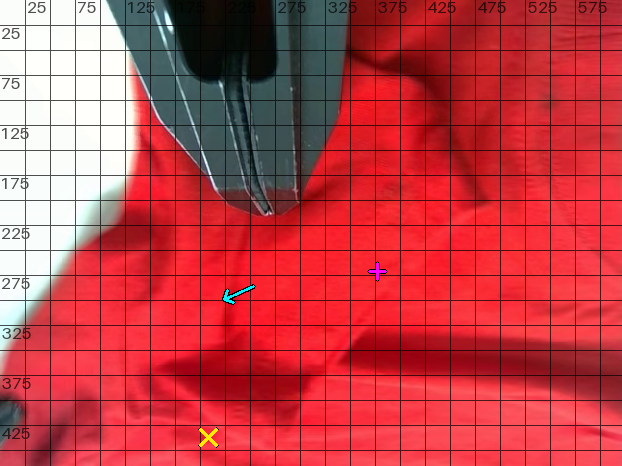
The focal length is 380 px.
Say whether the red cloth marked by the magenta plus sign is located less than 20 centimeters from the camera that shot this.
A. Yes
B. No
A.
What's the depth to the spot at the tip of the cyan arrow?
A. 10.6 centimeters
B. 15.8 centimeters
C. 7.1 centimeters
A.
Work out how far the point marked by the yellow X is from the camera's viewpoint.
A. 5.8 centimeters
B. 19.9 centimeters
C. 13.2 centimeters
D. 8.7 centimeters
C.
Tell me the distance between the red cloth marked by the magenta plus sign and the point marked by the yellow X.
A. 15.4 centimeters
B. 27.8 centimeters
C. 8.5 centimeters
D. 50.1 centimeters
C.
